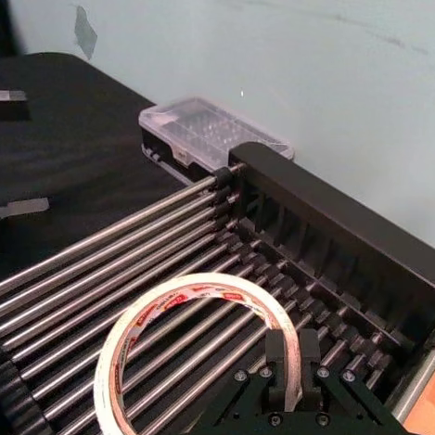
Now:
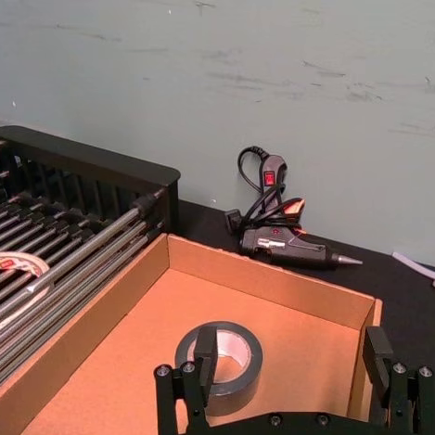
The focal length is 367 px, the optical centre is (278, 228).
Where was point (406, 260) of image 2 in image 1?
out of view
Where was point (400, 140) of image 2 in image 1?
out of view
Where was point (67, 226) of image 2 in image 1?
[294, 289]
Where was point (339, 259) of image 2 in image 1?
out of view
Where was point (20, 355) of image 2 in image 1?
out of view
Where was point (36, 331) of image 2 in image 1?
out of view
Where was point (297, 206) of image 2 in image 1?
out of view
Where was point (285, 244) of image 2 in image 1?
out of view
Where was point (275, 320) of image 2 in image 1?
out of view
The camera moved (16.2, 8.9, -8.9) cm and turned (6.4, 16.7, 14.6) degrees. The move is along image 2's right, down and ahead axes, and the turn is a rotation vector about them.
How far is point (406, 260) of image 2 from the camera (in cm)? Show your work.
Same point in image 1: out of view, so can't triangulate
Estimated depth ≈ 39.8 cm
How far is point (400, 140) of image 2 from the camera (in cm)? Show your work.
Same point in image 1: out of view, so can't triangulate
Estimated depth ≈ 33.8 cm
